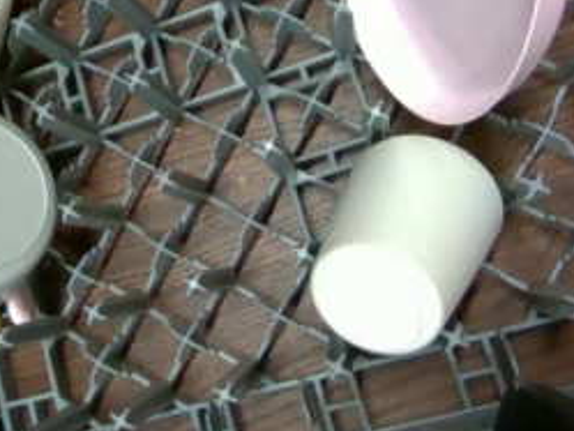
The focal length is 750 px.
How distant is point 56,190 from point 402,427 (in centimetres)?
22.3

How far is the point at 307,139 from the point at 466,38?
12.1cm

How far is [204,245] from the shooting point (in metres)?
0.444

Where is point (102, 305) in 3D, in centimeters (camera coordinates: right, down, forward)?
(-9.0, 4.4, 36.2)

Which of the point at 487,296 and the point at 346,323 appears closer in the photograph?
the point at 346,323

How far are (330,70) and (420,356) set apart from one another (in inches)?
6.49

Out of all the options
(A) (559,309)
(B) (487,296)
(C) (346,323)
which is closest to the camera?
(C) (346,323)

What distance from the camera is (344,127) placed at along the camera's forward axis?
0.435 metres

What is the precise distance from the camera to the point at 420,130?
1.397 feet

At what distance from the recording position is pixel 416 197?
13.48 inches

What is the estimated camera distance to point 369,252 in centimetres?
32.2

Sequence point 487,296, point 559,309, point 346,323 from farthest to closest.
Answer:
point 487,296, point 559,309, point 346,323

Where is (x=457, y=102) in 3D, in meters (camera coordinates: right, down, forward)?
(0.073, -0.050, 0.343)

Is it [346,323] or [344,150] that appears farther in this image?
[344,150]

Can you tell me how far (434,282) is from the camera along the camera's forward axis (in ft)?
1.052

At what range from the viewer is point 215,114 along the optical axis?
44.7 cm

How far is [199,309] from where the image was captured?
1.445 feet

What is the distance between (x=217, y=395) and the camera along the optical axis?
0.432m

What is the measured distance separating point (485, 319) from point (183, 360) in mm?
164

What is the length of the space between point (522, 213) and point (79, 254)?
9.84 inches

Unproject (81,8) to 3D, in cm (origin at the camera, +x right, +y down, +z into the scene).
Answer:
(-12.9, -13.1, 45.1)

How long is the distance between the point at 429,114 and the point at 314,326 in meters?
0.142

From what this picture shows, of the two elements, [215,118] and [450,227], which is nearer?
[450,227]
